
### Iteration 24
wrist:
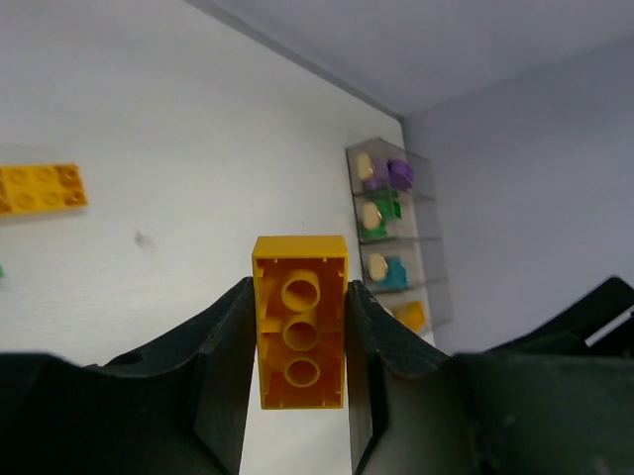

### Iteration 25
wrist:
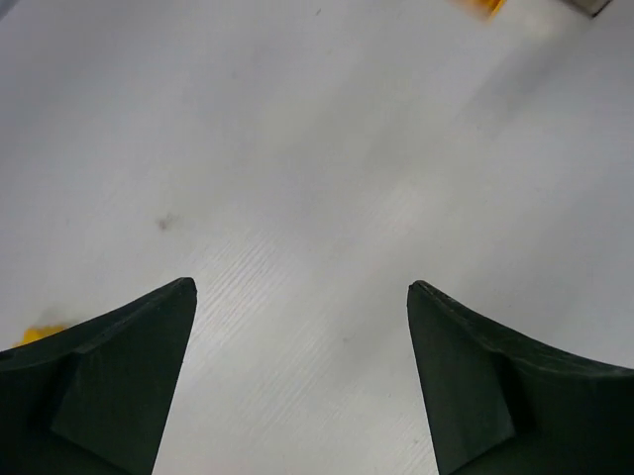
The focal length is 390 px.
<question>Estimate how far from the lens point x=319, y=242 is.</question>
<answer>~315 mm.</answer>
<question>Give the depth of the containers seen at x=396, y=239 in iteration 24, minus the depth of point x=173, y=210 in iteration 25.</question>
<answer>266 mm.</answer>
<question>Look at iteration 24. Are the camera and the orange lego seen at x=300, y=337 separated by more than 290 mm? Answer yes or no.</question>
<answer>No.</answer>
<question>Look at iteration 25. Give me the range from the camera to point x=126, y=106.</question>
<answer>~340 mm.</answer>
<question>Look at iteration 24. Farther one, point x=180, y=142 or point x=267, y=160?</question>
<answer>Point x=267, y=160.</answer>
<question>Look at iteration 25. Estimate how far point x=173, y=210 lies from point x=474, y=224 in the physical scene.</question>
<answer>~248 mm.</answer>
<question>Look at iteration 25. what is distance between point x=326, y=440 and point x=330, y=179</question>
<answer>~207 mm.</answer>
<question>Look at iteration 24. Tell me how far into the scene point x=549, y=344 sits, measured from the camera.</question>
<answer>~267 mm.</answer>
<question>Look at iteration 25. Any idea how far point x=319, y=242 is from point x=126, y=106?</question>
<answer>~210 mm.</answer>
